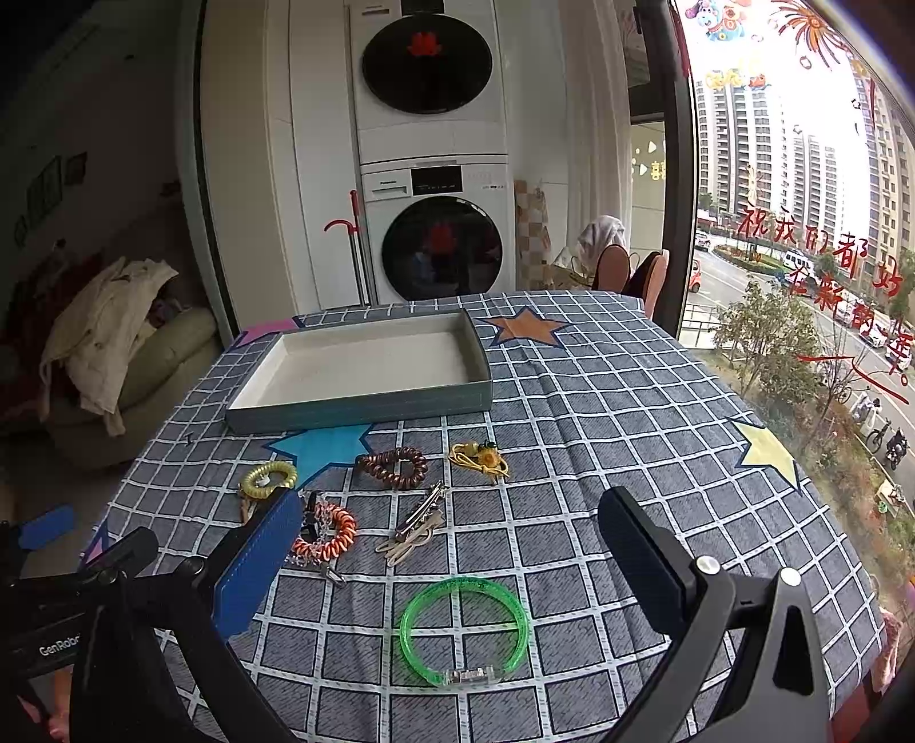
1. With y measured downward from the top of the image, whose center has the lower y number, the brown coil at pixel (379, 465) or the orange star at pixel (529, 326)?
the orange star
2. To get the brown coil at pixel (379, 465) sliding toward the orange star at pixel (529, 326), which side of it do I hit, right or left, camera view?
left
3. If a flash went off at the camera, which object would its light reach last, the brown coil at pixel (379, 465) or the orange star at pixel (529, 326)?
the orange star
